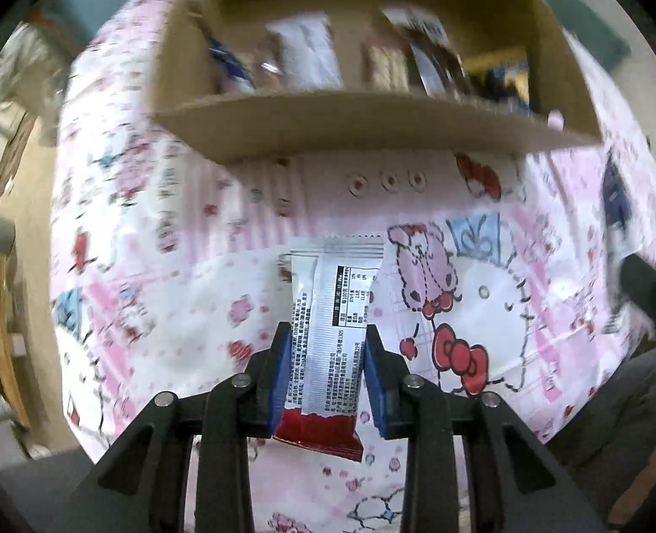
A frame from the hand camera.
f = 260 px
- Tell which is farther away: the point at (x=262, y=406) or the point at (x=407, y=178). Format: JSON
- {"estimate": "point at (x=407, y=178)"}
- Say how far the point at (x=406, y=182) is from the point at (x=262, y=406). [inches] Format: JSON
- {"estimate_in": 6.2}
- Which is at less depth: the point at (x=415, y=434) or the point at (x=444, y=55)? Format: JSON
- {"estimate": "point at (x=415, y=434)"}
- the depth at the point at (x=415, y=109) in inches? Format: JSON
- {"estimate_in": 3.6}
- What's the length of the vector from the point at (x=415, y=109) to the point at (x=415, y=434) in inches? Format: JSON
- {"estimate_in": 4.6}
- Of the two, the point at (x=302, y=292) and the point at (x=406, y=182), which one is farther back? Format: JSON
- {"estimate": "point at (x=406, y=182)"}
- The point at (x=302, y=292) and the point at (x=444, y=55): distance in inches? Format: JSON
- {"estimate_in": 8.4}
